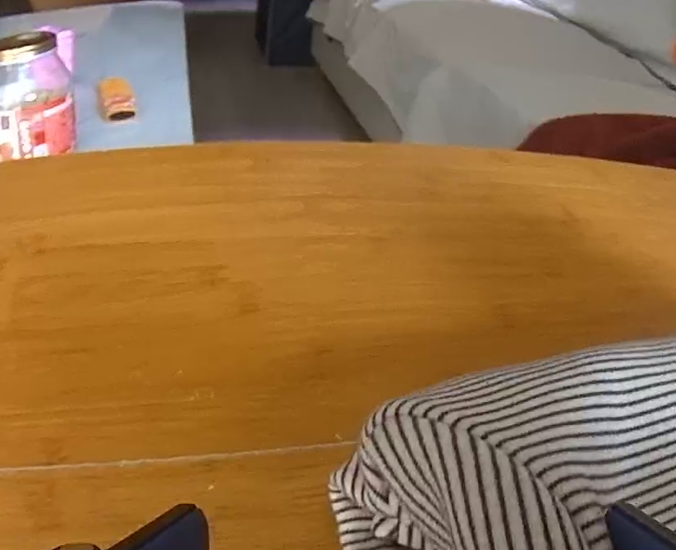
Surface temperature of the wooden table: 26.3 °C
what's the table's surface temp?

The wooden table's surface temperature is 26.3 °C.

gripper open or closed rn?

Open

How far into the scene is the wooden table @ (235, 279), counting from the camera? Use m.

Approximately 0.295m.

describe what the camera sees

A wooden table with a striped black-and-white cloth on it, with a jar on a pale surface and what looks like a bed with white bedding in the background.

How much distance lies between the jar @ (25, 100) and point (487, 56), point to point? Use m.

My estimate is 0.855m.

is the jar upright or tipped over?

The jar is standing upright.

